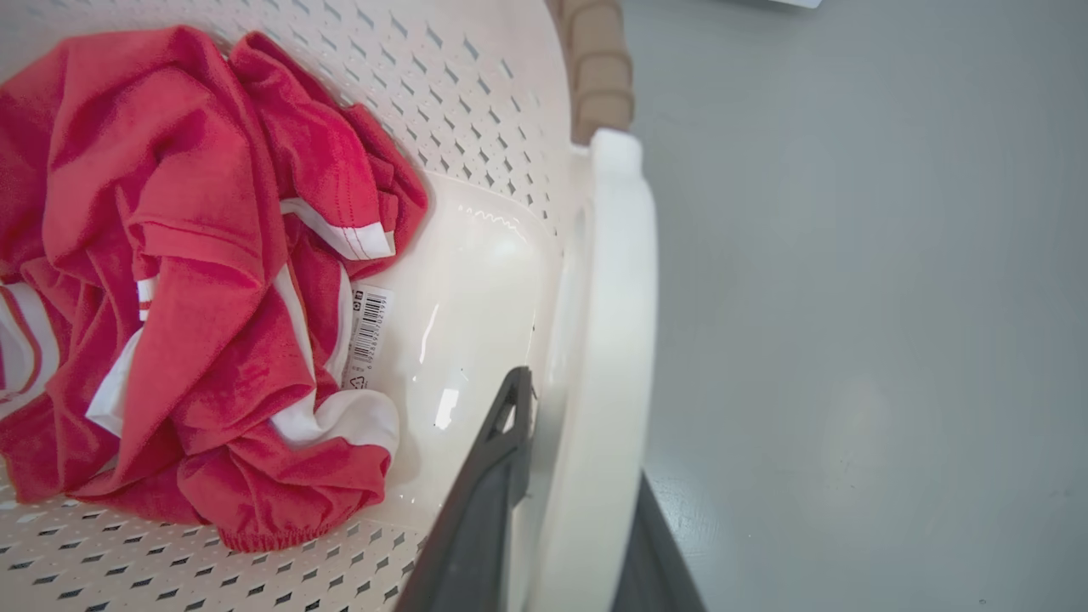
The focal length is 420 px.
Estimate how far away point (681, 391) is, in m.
0.201
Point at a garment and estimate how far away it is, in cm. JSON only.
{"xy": [209, 194], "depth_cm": 14.2}
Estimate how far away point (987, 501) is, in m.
0.181
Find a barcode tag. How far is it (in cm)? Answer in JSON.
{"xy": [371, 298], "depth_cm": 20.9}
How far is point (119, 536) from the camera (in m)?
0.158
